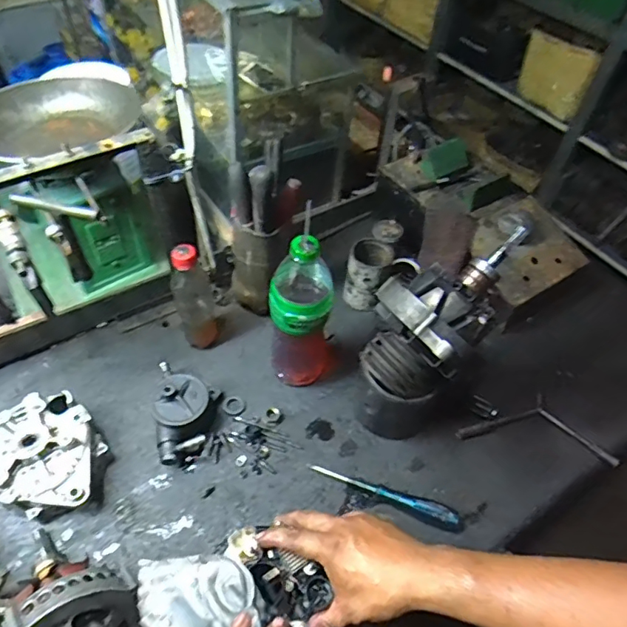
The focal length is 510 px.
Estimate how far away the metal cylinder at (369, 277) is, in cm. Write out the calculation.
Edge pixels: (379, 239), (354, 309)
True span across the line of sight ≈ 12.3 cm
Span in pixels = √((379 − 354)² + (309 − 239)²) = 74 px
Distance = focal length × true span / span in pixels = 510 × 12.3 / 74 = 84.8 cm
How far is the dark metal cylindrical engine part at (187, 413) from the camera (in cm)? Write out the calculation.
Edge pixels: (168, 362), (168, 466)
True span across the line of sight ≈ 14.2 cm
Span in pixels = 466 − 362 = 104 px
Distance = focal length × true span / span in pixels = 510 × 14.2 / 104 = 69.6 cm
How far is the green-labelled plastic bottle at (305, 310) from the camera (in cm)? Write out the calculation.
Edge pixels: (300, 234), (300, 386)
True span across the line of sight ≈ 20.1 cm
Span in pixels = 386 − 234 = 152 px
Distance = focal length × true span / span in pixels = 510 × 20.1 / 152 = 67.4 cm
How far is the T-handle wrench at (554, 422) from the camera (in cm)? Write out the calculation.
Edge pixels: (456, 432), (619, 461)
True span across the line of sight ≈ 23.9 cm
Span in pixels = √((619 − 456)² + (461 − 432)²) = 166 px
Distance = focal length × true span / span in pixels = 510 × 23.9 / 166 = 73.4 cm
